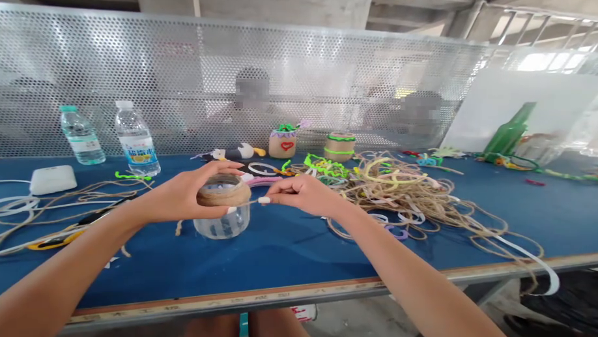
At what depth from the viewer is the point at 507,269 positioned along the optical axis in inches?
13.00

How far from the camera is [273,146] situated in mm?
689

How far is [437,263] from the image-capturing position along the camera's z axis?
0.309m

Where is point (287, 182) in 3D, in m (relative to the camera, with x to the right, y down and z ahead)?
(-0.017, 0.026, 0.285)

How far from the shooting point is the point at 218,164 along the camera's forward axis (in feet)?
0.843

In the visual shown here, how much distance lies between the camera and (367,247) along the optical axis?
26.6 cm

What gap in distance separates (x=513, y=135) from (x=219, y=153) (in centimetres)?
102.7

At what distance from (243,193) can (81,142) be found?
61.3 centimetres

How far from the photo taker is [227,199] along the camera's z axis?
0.838 ft

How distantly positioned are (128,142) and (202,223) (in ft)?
1.152

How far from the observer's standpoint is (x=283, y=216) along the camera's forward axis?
1.199 ft

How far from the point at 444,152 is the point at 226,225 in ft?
3.282

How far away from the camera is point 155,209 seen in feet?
0.657

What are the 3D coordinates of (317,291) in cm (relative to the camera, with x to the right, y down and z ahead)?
(2.1, 19.4, 24.9)

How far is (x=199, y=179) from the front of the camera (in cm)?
23.3

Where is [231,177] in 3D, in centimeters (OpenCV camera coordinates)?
(-10.4, 1.8, 30.7)
